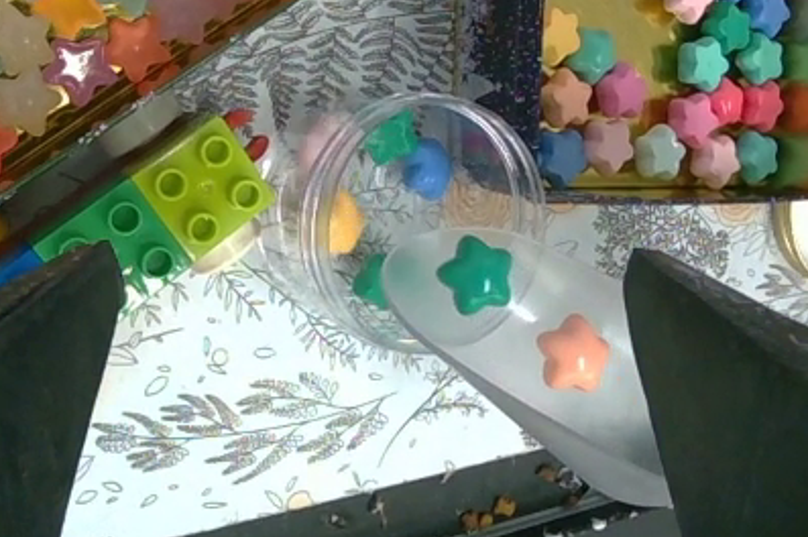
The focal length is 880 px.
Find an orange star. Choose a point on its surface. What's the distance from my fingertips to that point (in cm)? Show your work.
Where the fingertips would meet: at (363, 268), depth ~ 14.9 cm
Orange star: at (572, 352), depth ~ 24.4 cm
Forward = object depth - fingertip depth = 24.4 - 14.9 = 9.5 cm
Right of the fingertips ~ 5.7 cm
Down from the fingertips ~ 3.6 cm
Total distance = sqrt(forward**2 + right**2 + down**2) = sqrt(9.5**2 + 5.7**2 + 3.6**2) = 11.6 cm
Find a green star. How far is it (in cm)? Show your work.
Location: (475, 271)
Opposite edges: (455, 252), (507, 304)
Apparent size = sqrt((507 - 455)**2 + (304 - 252)**2) = 74 px
Actual size ~ 2.2 cm
Distance from the camera = focal length * actual size / apparent size = 880 * 2.2 / 74 = 26.2 cm
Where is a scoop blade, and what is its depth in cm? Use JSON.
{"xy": [609, 424], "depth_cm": 24.1}
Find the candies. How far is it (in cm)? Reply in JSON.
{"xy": [686, 1], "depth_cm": 37.2}
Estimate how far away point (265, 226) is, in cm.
31.2
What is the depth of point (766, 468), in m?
0.10
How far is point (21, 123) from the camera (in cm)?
26.7
